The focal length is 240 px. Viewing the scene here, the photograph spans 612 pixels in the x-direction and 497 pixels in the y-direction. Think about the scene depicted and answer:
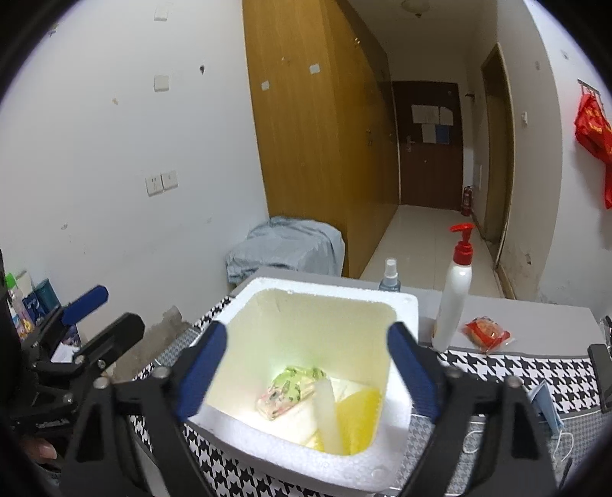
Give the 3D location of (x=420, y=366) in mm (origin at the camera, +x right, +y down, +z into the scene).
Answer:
(41, 38, 71)

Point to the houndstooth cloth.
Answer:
(535, 367)

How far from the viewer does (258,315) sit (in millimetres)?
248

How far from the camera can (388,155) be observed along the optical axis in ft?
8.28

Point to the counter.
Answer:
[535, 314]

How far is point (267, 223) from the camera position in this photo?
1.65 m

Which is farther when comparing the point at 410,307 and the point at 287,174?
the point at 287,174

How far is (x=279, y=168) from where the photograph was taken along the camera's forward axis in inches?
58.11

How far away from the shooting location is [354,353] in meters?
0.24

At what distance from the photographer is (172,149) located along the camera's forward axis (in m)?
0.93

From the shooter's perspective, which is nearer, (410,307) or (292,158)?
(410,307)

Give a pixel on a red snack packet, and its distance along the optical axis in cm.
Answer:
(485, 333), 29.1 cm

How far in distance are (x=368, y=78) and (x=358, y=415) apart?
2.39 meters

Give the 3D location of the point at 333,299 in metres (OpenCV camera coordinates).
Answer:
(0.026, 0.039, 0.226)

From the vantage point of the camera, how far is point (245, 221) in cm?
149.2

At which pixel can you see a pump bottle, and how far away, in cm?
[455,294], 26.4 cm

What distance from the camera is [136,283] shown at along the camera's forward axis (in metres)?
0.88

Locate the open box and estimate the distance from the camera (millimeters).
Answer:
(397, 302), 201 millimeters

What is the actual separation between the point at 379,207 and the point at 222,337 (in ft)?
7.71

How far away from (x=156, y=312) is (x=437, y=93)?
4.11 m

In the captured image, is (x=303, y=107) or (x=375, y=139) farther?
(x=375, y=139)

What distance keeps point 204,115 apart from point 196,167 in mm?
320

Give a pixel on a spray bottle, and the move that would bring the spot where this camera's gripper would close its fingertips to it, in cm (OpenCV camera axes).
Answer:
(390, 275), offset (12.7, -1.3, 21.3)
